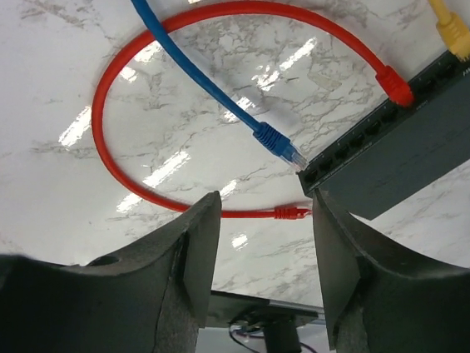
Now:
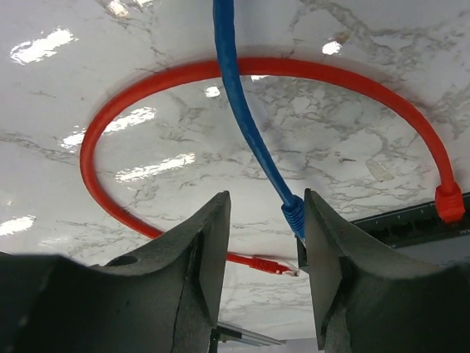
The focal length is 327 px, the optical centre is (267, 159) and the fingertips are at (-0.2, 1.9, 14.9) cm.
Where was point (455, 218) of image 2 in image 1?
[408, 99]
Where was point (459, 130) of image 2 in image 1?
[362, 18]
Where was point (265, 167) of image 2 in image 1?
[230, 109]
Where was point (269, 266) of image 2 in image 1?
[290, 212]
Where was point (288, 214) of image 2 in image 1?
[260, 137]
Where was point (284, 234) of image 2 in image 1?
[287, 174]
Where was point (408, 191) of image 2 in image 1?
[362, 93]
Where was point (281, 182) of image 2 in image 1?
[249, 118]
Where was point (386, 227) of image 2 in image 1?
[361, 133]
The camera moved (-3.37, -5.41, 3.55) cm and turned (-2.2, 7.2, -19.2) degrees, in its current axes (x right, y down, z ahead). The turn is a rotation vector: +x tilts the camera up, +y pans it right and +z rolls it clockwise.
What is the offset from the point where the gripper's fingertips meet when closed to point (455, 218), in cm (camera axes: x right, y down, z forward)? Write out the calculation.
Same point in image 1: (408, 99)
Lens distortion: small
With the camera's turn undone = (408, 99) rotated by (2.2, -7.2, 19.2) degrees = (376, 130)
Parallax in y = 130 − 218 = -88 px
Pixels from centre = 130 − 159 = -29 px
Depth = (focal length × move down − pixels from centre × move ahead) / parallax = (327 × (-5.41) − (-29) × 3.55) / (-88) = (-1769.07 − (-102.95)) / (-88) = -1666.12 / (-88) = 18.9 cm
Right of the camera = (x − centre x) × depth / focal length = (455 − 267) × 18.9 / 327 = 10.9 cm
Down from the camera = (y − centre y) × depth / focal length = (218 − 159) × 18.9 / 327 = 3.4 cm
Offset = (right, down, depth) − fingertips = (10.9, 3.4, 18.9) − (-0.2, 1.9, 14.9) = (11.1, 1.5, 4.0) cm
Between the fingers? no
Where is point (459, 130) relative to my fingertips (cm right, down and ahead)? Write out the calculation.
Same point in image 1: (362, 18)
Lens distortion: small
With the camera's turn undone = (362, 18) rotated by (2.2, -7.2, 19.2) degrees = (362, 40)
Parallax in x = 362 − 459 = -97 px
Pixels from centre = 362 − 267 = 95 px
Depth = (focal length × move right − pixels from centre × move ahead) / parallax = (327 × (-3.37) − 95 × 3.55) / (-97) = (-1101.99 − 337.25) / (-97) = -1439.24 / (-97) = 14.8 cm
Right of the camera = (x − centre x) × depth / focal length = (459 − 267) × 14.8 / 327 = 8.7 cm
Down from the camera = (y − centre y) × depth / focal length = (130 − 159) × 14.8 / 327 = -1.3 cm
Offset = (right, down, depth) − fingertips = (8.7, -1.3, 14.8) − (-0.2, 1.9, 14.9) = (8.9, -3.2, -0.1) cm
Between the fingers? no
